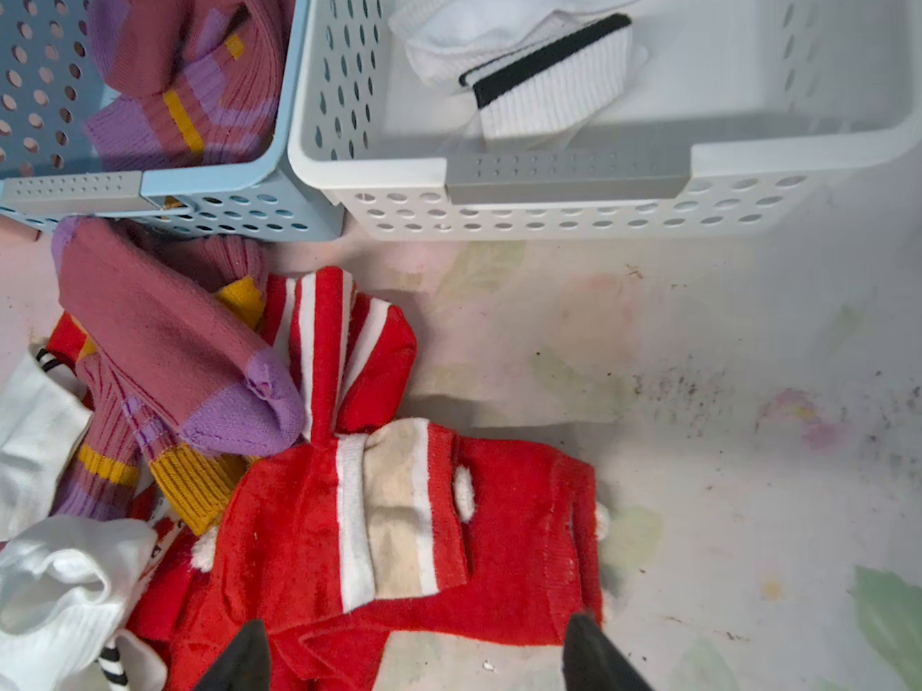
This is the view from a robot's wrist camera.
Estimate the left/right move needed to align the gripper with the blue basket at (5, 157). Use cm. Left by 23.8cm
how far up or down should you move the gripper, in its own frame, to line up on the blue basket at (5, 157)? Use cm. Up by 6.8cm
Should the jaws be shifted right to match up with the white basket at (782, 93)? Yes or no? Yes
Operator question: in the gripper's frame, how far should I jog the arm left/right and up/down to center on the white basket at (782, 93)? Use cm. Right by 17.3cm, then up by 9.7cm
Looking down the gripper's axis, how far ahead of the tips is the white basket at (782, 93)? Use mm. About 186mm
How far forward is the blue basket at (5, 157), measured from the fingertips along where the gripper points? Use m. About 0.235m
